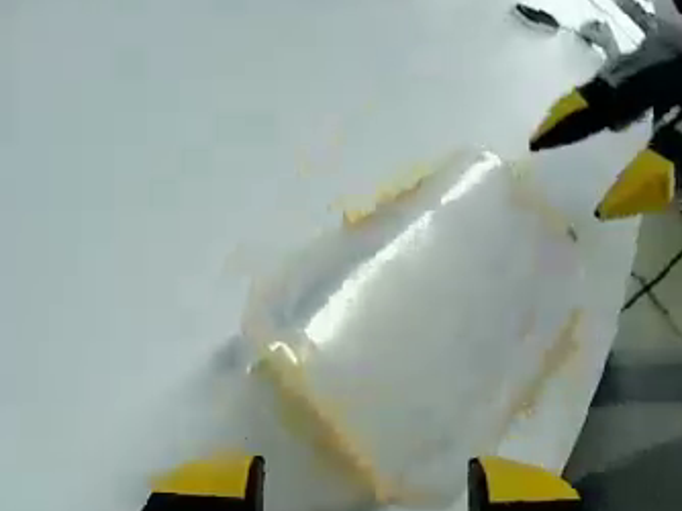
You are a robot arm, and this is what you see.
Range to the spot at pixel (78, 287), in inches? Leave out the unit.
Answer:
7.6
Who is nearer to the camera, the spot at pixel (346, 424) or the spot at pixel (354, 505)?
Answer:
spot at pixel (346, 424)
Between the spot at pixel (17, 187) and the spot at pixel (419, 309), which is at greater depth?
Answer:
spot at pixel (17, 187)
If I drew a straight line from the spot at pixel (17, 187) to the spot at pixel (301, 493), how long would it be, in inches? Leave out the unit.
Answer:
9.1
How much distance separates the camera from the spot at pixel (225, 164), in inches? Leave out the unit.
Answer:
10.2
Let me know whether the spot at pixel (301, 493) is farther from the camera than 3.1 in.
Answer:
Yes
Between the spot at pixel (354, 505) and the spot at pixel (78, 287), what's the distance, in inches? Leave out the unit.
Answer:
7.0
